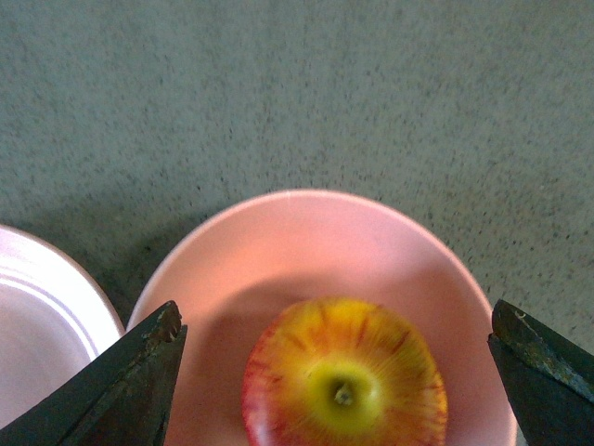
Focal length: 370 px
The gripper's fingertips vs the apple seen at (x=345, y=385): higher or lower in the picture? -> higher
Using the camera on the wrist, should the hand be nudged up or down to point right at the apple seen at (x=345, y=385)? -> down
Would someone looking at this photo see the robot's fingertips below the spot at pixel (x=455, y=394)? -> no
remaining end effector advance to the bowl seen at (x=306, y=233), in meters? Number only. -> 0.062
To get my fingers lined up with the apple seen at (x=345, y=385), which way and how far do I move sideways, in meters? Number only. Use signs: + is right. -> +0.006
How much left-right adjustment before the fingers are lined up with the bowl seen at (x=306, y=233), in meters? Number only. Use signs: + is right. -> -0.004
